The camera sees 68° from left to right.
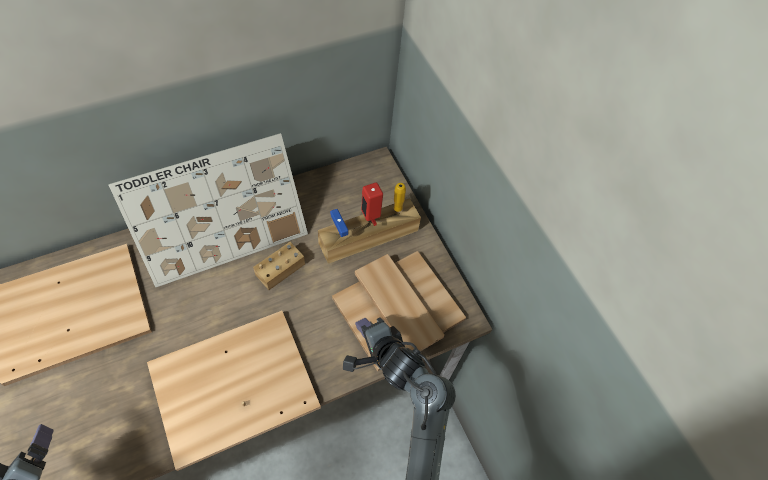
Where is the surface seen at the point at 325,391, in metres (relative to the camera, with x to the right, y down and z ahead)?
(-0.141, 0.366, 1.376)

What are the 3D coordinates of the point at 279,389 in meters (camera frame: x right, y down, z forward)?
(-0.248, 0.355, 1.353)

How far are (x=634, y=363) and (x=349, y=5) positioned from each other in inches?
37.44

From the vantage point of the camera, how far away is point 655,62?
0.735 meters

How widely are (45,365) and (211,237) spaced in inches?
19.01

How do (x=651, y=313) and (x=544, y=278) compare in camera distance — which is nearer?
(x=651, y=313)

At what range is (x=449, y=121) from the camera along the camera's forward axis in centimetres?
134.5

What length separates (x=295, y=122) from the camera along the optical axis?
152.5 centimetres

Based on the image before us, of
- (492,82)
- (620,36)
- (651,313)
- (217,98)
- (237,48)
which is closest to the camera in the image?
(620,36)

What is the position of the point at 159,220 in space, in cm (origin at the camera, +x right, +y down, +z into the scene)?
(-55.4, -4.8, 140.6)

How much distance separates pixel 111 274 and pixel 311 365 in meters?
0.575

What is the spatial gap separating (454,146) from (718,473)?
835 mm

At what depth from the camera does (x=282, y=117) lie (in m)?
1.488

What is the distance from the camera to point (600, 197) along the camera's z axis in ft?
3.045

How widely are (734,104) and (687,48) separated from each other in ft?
0.293

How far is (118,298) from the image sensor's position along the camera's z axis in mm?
1443

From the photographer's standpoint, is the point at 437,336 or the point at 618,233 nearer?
the point at 618,233

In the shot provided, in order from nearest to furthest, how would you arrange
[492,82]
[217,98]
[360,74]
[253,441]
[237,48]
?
[492,82]
[237,48]
[217,98]
[360,74]
[253,441]

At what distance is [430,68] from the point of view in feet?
4.408

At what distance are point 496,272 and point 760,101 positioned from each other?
31.85 inches

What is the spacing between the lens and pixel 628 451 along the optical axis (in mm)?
1108

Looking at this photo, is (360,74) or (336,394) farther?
(360,74)

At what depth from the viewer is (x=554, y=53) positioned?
913 mm
